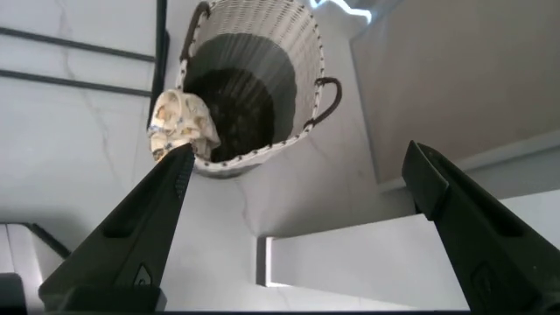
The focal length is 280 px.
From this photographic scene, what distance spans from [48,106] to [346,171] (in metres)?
1.076

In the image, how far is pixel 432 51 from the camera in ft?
3.603

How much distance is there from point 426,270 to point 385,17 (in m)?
1.266

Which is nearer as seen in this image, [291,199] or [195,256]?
[195,256]

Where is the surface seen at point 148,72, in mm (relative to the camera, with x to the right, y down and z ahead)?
(-460, -304, 1001)

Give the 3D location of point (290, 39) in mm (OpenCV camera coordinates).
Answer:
(40, -352, 843)

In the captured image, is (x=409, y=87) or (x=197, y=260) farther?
(x=409, y=87)

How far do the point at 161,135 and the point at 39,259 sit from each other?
34.6cm

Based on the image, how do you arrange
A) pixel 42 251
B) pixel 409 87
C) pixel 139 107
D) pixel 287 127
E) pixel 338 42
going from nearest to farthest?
pixel 42 251 → pixel 287 127 → pixel 139 107 → pixel 409 87 → pixel 338 42

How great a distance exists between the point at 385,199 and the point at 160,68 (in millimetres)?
1053

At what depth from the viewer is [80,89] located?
0.890m

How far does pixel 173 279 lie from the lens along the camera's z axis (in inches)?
33.17

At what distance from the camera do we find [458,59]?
1.009 meters

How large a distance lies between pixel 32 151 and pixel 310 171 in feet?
2.960

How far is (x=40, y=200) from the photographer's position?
30.37 inches

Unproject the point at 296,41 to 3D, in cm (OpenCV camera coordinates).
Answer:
(5.6, -34.4, 83.5)

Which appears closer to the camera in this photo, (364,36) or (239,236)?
(239,236)

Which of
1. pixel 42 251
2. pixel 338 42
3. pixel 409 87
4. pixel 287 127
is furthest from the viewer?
pixel 338 42

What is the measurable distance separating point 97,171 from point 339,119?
0.953 metres

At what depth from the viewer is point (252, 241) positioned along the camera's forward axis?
97.2cm

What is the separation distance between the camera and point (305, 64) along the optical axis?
802 millimetres

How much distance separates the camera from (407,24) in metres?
1.212

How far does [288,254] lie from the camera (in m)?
0.763
